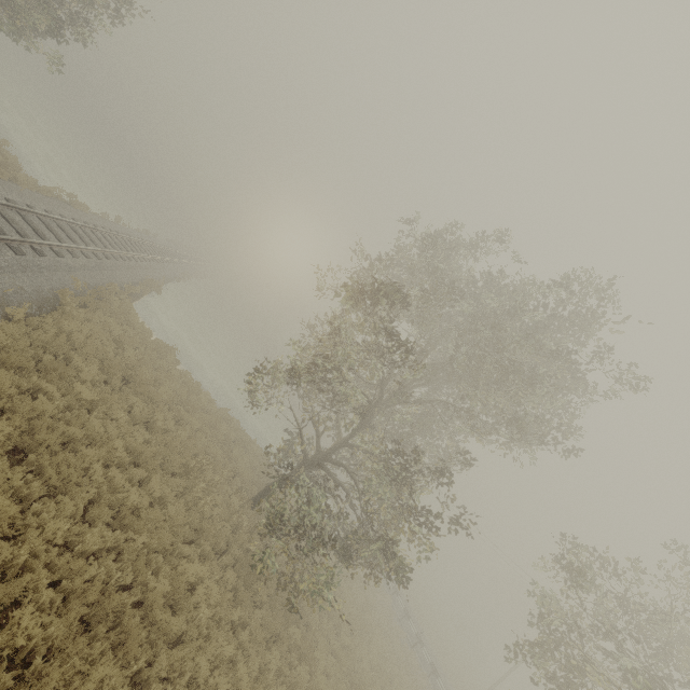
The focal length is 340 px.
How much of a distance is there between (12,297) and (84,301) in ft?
13.0

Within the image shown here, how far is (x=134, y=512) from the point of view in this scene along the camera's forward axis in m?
8.64

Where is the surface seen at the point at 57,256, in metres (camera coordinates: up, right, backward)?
(3.51, -11.35, -13.63)

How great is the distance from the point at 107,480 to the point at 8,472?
8.32 feet

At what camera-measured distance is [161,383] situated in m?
15.8

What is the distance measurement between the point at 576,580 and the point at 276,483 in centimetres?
1018

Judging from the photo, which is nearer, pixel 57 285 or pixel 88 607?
pixel 88 607

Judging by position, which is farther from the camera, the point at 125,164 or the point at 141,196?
the point at 125,164

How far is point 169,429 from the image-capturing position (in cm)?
1389

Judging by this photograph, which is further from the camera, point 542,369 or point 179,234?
point 179,234

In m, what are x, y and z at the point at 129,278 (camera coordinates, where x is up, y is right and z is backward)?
(4.07, -13.21, -21.19)

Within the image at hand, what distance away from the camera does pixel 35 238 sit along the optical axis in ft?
42.4

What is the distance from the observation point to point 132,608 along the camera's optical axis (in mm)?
7539

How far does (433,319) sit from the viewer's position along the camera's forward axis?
1516 cm

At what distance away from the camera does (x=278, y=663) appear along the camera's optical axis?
1011 centimetres

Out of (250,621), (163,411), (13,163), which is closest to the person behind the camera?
(250,621)

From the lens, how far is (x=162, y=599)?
7.69 metres

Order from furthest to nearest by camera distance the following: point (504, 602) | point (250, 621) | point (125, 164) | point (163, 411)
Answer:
1. point (125, 164)
2. point (504, 602)
3. point (163, 411)
4. point (250, 621)
